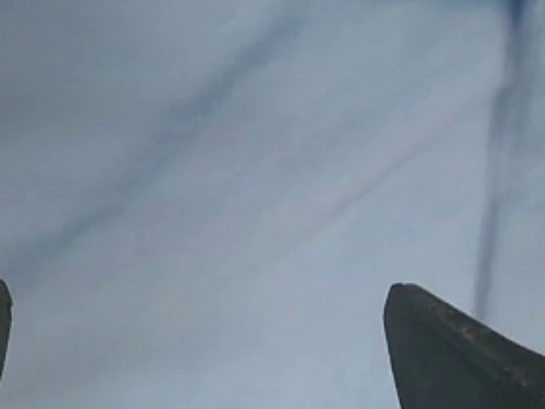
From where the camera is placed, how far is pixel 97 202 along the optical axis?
238mm

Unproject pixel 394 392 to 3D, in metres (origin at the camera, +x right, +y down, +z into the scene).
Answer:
(0.045, 0.070, 0.288)

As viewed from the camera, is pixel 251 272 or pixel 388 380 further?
pixel 388 380

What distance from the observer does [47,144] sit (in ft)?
0.750

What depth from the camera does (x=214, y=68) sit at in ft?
0.779

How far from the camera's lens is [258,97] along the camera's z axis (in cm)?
24.4

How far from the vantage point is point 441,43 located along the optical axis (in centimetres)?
25.8

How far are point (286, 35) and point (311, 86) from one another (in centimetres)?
1.8

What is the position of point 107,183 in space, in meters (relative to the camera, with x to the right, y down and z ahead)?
(-0.052, -0.007, 0.237)

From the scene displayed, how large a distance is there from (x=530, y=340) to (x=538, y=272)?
0.088 feet

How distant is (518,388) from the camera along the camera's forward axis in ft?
0.309

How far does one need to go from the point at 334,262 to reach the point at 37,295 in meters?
0.102

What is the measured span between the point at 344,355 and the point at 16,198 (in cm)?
12.8

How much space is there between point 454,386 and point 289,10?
0.155 m

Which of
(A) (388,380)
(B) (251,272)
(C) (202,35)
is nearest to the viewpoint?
(C) (202,35)

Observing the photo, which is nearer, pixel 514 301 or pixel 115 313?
pixel 115 313

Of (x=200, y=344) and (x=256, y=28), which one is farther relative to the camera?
(x=200, y=344)

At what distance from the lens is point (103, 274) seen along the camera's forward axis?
245mm

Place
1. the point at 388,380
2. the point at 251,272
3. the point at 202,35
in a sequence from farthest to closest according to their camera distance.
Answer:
the point at 388,380 → the point at 251,272 → the point at 202,35

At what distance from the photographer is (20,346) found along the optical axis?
0.244 meters

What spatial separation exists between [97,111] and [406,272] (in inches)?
4.87

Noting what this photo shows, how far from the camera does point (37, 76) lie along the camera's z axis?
222mm

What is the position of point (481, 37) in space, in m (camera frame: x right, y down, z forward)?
(0.070, -0.056, 0.261)
